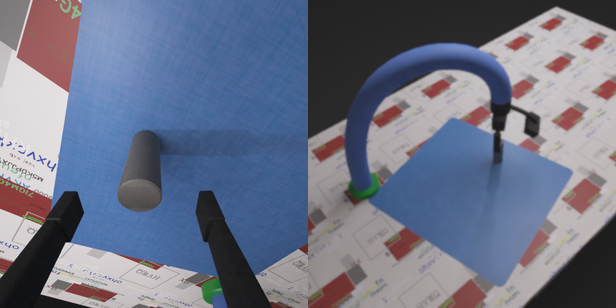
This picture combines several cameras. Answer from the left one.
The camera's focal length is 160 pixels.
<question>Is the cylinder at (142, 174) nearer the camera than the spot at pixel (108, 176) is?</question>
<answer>yes</answer>
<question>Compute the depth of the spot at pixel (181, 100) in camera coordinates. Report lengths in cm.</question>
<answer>15.6 centimetres</answer>
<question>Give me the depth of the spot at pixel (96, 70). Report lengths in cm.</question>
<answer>14.4 centimetres</answer>
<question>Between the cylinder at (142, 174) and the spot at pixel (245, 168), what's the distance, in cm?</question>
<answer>15.1 centimetres</answer>
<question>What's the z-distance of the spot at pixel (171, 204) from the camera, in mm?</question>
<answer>231 millimetres</answer>
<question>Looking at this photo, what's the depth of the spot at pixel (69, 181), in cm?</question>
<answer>21.0 centimetres</answer>
